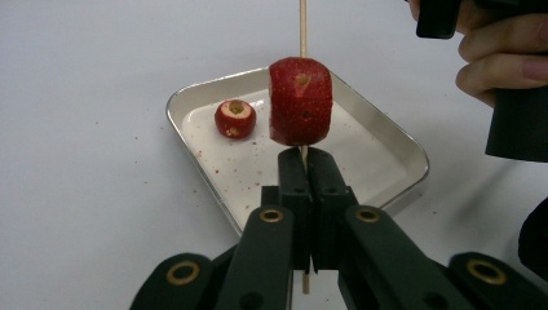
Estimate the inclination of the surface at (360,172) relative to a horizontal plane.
~1 degree

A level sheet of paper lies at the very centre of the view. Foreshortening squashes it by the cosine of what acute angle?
~43 degrees

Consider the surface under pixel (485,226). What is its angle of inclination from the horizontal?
~0 degrees

